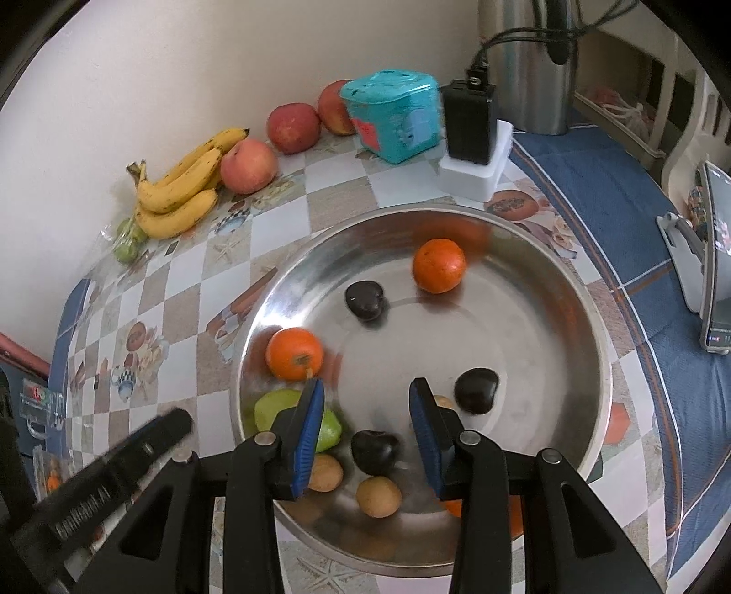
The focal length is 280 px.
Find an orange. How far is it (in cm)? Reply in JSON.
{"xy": [440, 262], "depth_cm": 16.6}
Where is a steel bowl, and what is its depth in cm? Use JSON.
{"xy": [519, 316], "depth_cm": 16.6}
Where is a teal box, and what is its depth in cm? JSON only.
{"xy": [392, 106], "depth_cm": 19.7}
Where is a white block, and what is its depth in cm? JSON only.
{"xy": [468, 180], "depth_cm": 20.3}
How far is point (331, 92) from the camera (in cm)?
26.9
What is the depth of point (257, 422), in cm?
15.1
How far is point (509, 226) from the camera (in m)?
0.16
